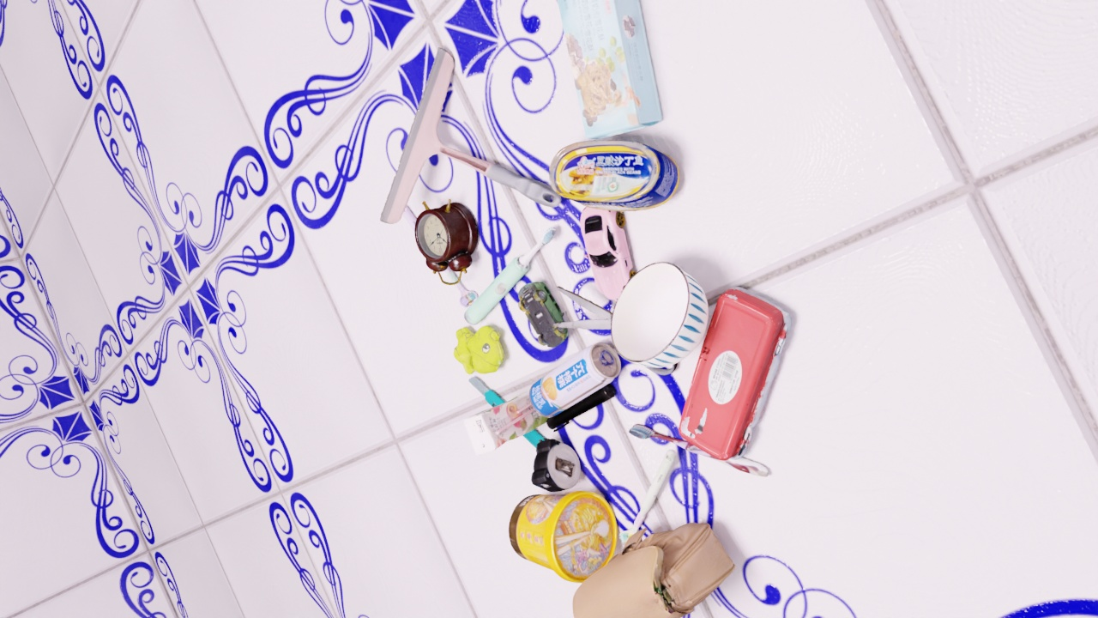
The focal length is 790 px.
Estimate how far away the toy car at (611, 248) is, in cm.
94.9
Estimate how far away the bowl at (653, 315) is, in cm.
87.2
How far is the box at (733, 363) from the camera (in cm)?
88.2
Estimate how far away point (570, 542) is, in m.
1.028
